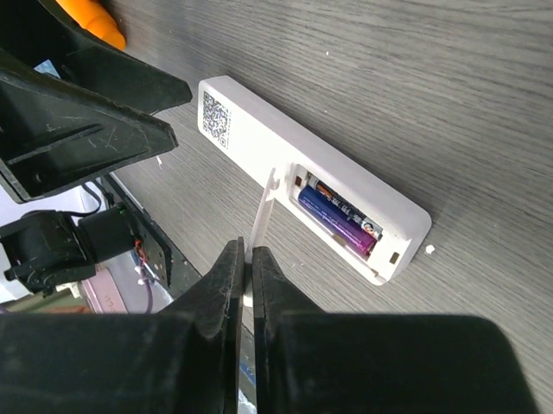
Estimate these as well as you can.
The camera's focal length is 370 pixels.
**What's the depth to the surface at (55, 187)? I need it in centimeters.**
19.0

**Estimate the camera's range to the surface at (358, 168). I need it in centimeters.**
16.9

**Find the depth of the surface at (11, 304). I need it in centimeters.**
45.0

**Depth of the surface at (497, 36) from the viewer? I need it in centimeters.**
11.8

